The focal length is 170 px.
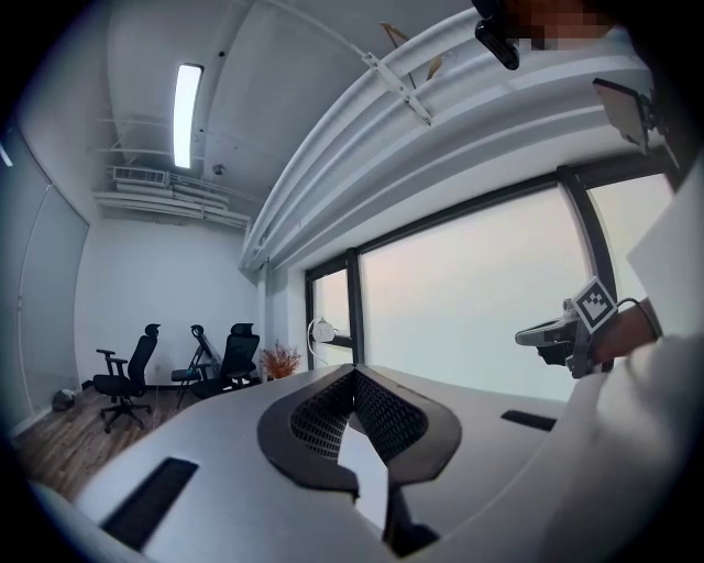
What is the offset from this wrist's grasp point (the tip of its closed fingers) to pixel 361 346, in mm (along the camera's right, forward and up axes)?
(66, 1318, -528)

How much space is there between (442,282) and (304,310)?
1694mm

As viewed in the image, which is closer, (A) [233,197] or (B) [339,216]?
(B) [339,216]

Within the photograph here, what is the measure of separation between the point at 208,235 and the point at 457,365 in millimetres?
3642

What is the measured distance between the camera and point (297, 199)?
45.18 inches

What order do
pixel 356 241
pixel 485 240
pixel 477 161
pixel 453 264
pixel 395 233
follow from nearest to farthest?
1. pixel 477 161
2. pixel 485 240
3. pixel 453 264
4. pixel 395 233
5. pixel 356 241

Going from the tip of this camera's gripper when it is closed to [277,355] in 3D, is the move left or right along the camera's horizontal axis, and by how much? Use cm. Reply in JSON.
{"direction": "left", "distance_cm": 38.9}

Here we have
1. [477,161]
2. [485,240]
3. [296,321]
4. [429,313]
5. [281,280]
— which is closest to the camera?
[477,161]

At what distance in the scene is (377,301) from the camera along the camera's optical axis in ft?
4.677

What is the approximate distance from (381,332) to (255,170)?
2749 millimetres

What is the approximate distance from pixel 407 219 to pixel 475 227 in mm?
450

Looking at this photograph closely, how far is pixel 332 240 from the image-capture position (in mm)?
1358

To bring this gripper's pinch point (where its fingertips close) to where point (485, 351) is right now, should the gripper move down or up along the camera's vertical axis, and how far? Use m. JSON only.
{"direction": "down", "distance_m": 0.355}

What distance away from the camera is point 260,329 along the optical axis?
86.85 inches

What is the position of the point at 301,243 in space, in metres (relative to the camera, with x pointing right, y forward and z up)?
(-0.582, 1.821, 0.440)

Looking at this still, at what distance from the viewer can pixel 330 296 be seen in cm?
190.9

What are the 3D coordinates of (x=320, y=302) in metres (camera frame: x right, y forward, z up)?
(-0.407, 2.051, -0.262)

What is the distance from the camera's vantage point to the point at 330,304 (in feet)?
6.236

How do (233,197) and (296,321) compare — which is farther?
(233,197)

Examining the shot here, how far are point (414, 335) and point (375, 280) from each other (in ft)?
1.858

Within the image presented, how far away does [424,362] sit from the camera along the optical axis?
3.520ft

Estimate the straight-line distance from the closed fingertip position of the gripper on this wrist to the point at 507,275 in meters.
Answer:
1.058

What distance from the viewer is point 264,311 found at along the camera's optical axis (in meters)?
2.272

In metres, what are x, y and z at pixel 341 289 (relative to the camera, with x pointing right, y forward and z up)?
(-0.123, 1.761, -0.082)

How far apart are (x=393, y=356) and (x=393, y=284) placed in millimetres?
595

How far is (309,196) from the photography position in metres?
1.073

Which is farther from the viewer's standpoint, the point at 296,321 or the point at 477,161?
the point at 296,321
